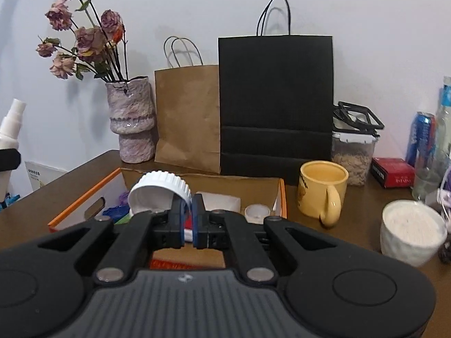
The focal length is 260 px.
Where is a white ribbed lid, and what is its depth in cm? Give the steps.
Pixel: (161, 192)
Endpoints: (128, 194), (189, 187)
Span in the image = √((189 − 128)² + (194 − 187)²) = 61 px
Actual span ≈ 3.7 cm
Depth = focal length × actual span / span in the image = 260 × 3.7 / 61 = 15.8 cm
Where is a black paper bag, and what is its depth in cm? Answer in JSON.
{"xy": [275, 104], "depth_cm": 51.3}
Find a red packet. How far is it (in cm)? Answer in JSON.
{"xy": [392, 171], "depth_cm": 43.8}
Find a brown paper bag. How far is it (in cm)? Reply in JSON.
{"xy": [188, 115], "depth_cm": 65.8}
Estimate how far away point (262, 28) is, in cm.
56.7
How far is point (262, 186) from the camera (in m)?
0.44
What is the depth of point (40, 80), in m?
1.00
